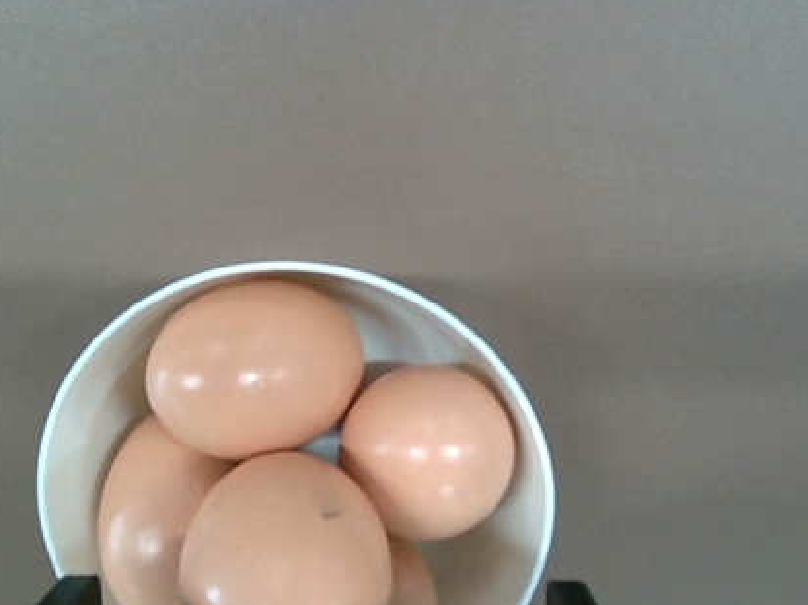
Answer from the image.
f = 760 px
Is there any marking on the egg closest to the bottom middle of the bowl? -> Yes, it has a small dark grey mark on its shell.
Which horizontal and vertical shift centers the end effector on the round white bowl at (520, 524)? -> Right by 4.7 cm, up by 0.5 cm.
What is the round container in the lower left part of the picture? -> It is a white bowl.
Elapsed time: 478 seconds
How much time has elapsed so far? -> 478 seconds have elapsed.
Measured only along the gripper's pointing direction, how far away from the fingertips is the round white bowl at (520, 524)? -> 2.9 cm.
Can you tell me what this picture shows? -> A white bowl holding several brown eggs sits on a plain grey-brown surface, with two dark gripper tips just visible at the bottom edge.
